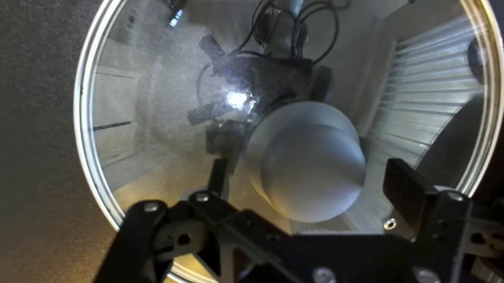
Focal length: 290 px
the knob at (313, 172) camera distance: 13.1 cm.
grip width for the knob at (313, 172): 4.8 cm.
